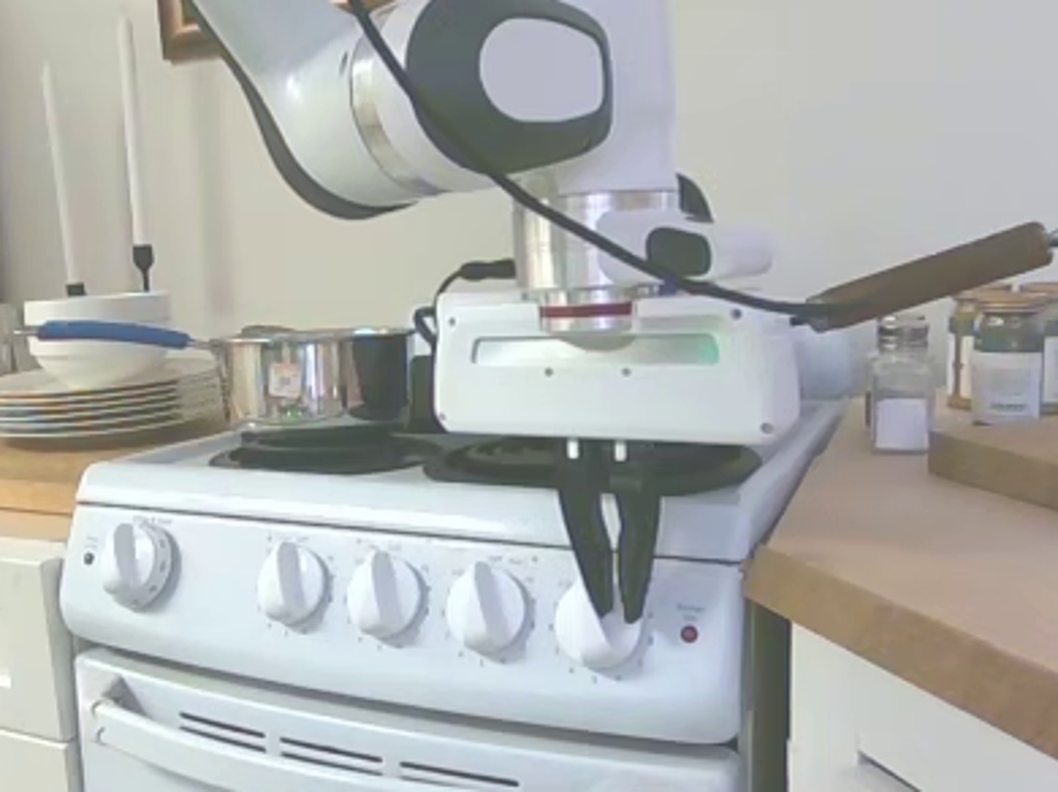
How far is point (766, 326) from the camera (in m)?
0.50
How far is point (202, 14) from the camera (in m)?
0.53
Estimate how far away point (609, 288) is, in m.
0.53
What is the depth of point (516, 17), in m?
0.46
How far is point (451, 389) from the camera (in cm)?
60.8
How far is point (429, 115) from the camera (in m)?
0.46
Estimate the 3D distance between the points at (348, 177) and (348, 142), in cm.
2.4
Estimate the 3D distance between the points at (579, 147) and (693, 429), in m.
0.15
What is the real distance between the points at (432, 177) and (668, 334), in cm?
14.3
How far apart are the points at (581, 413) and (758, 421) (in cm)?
9.3
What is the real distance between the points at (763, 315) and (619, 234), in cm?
7.7
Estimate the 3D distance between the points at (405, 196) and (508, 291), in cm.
10.0
